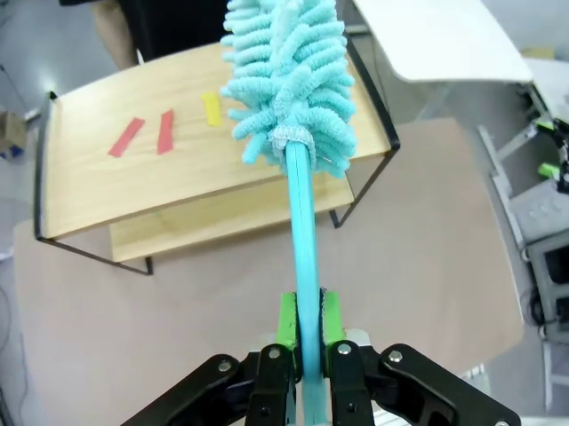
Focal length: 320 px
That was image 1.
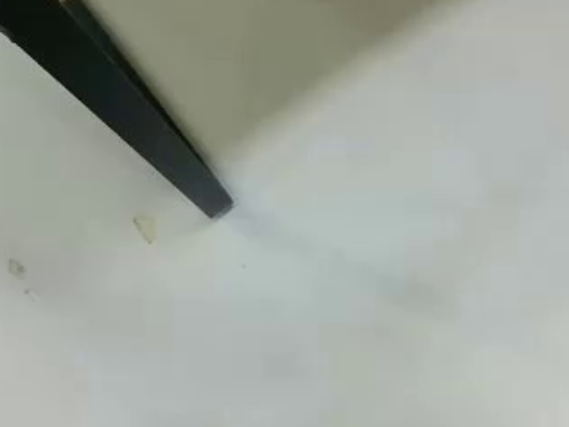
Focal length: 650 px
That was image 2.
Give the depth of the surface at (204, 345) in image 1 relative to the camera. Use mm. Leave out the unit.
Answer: 589
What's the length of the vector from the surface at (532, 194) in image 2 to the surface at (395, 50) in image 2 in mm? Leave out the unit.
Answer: 79
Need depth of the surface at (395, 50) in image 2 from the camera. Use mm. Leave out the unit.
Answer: 261
